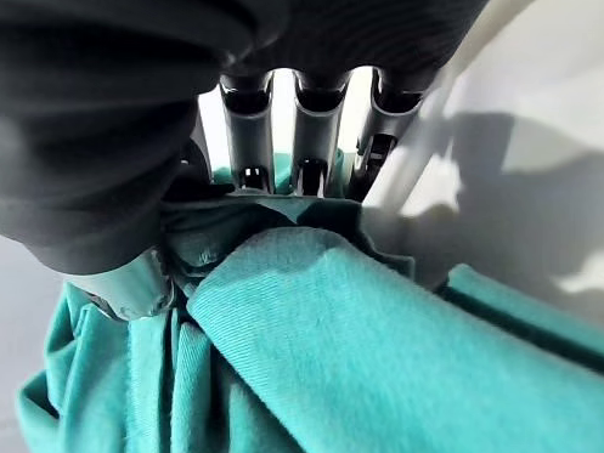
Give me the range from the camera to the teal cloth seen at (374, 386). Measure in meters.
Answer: 0.069 meters
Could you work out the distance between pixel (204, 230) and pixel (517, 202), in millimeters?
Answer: 78 millimeters
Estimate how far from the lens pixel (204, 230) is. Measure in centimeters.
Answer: 9.1 centimeters
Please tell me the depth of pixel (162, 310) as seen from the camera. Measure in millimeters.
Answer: 91 millimeters
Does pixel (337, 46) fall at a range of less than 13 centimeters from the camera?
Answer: yes
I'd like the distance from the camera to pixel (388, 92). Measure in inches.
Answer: 4.2 inches
